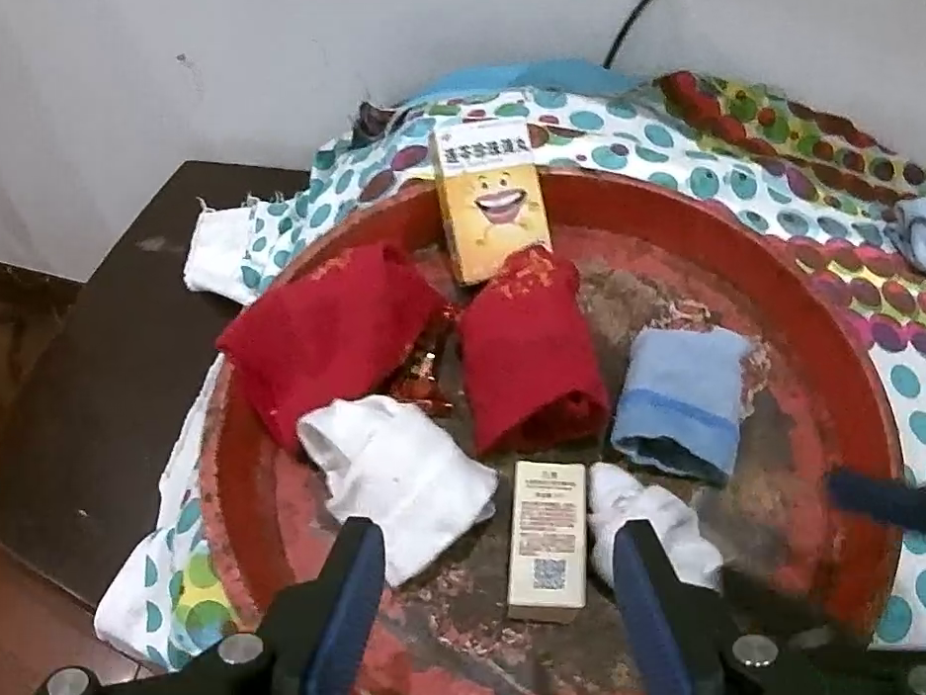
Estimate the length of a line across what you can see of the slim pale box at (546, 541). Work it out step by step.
True span: about 3.0 cm
Edges: (510, 540), (587, 544)
Span in the image = sqrt((587 - 510)^2 + (544 - 540)^2) = 77 px
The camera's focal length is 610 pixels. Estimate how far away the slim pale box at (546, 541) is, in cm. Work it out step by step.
Depth = focal length * true span / span in the image = 610 * 3.0 / 77 = 23.8 cm
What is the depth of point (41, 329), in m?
1.036
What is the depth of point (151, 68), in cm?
54.3
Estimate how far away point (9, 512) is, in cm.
38.5
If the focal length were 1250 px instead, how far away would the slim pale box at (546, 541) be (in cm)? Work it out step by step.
Depth = focal length * true span / span in the image = 1250 * 3.0 / 77 = 48.7 cm
